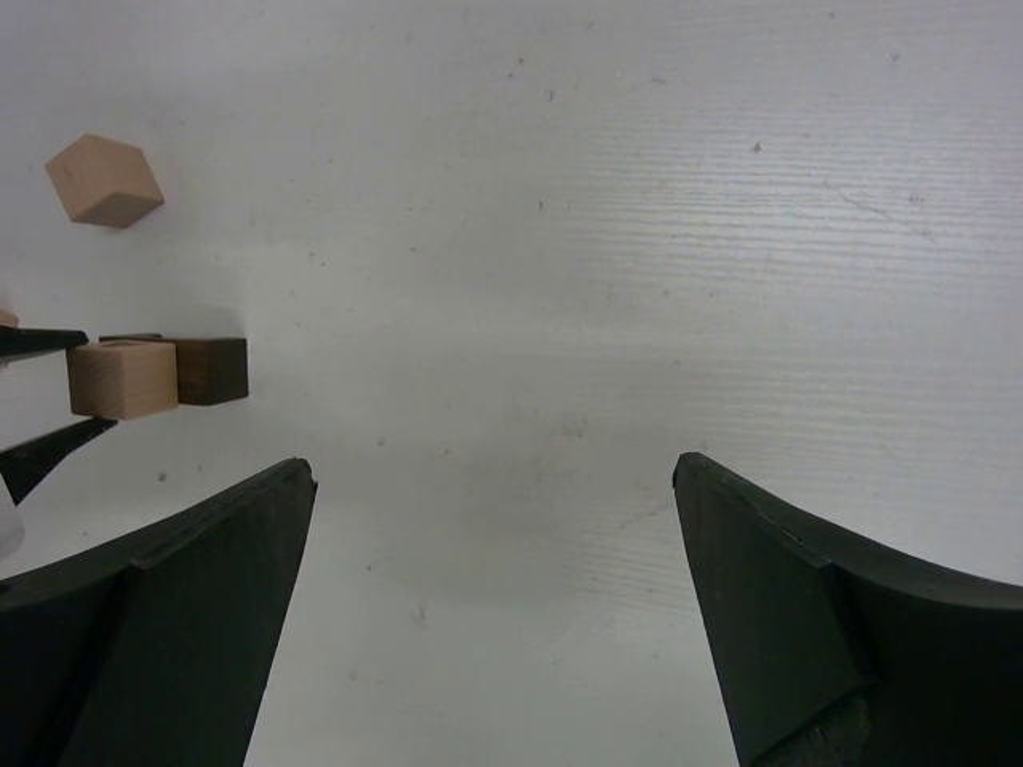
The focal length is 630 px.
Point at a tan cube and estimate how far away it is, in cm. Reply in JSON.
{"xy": [101, 176], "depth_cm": 27.9}
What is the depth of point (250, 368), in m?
0.308
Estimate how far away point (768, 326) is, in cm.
24.9
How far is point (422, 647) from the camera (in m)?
0.306
